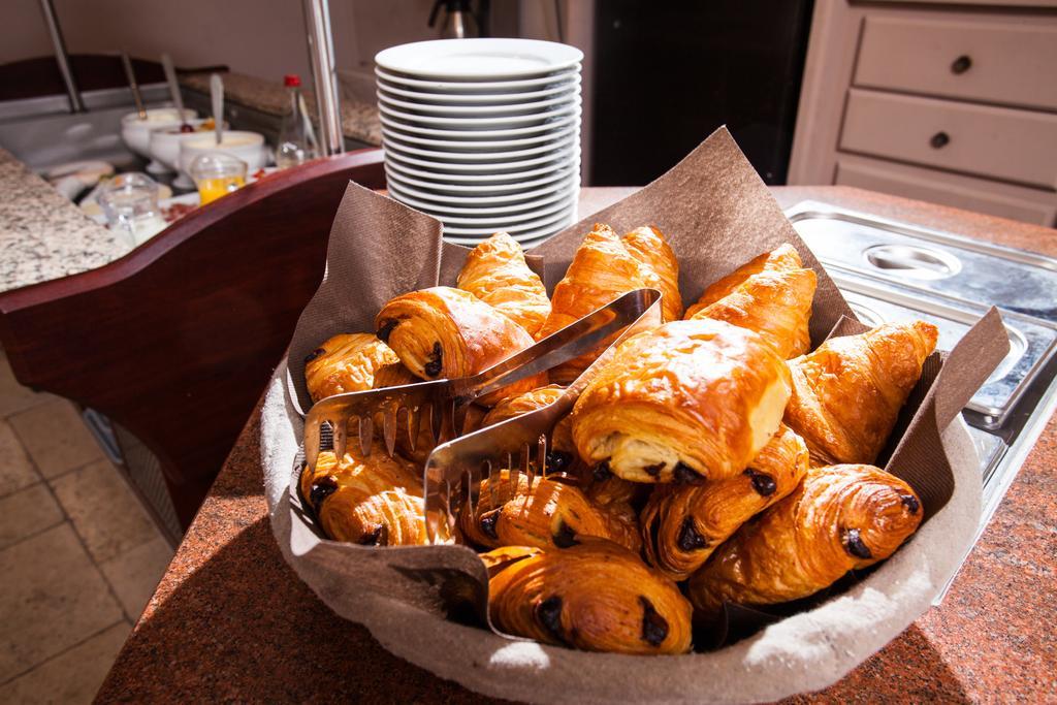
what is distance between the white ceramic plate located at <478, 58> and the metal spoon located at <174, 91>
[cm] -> 78 cm
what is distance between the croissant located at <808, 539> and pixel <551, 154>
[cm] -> 41 cm
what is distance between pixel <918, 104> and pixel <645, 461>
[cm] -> 122 cm
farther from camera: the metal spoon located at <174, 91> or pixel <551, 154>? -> the metal spoon located at <174, 91>
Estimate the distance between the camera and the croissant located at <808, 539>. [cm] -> 48 cm
